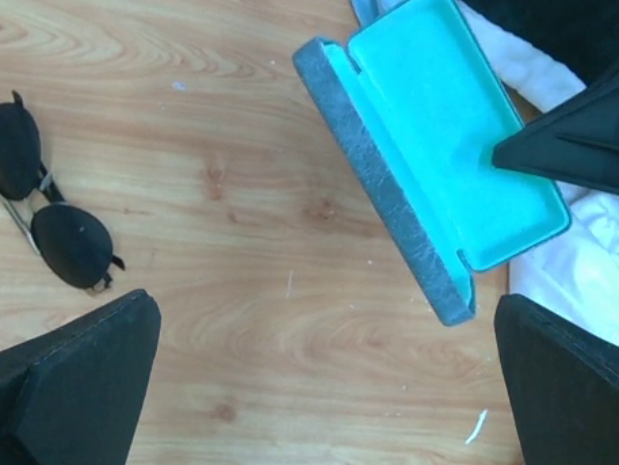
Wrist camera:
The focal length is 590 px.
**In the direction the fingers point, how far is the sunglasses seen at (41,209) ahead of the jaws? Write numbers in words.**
seventeen centimetres

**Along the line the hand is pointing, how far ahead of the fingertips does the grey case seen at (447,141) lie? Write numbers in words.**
eighteen centimetres

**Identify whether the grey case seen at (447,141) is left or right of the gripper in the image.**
right

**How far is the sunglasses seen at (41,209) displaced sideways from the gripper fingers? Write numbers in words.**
left by nineteen centimetres

